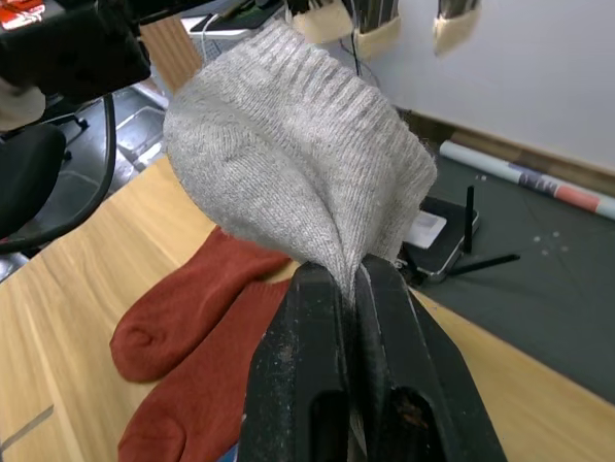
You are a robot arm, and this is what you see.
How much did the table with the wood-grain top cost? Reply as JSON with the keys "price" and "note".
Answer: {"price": null, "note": "The photo doesn't show what the table cost, so I can't tell."}
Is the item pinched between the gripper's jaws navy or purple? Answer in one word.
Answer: Grey
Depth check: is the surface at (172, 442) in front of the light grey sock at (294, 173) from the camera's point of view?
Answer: nope
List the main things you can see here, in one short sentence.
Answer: A grey sock held in black gripper jaws, a pair of rust-red socks, a wood-grain tabletop, a dark mat, a black box with antennas and a long white roll.
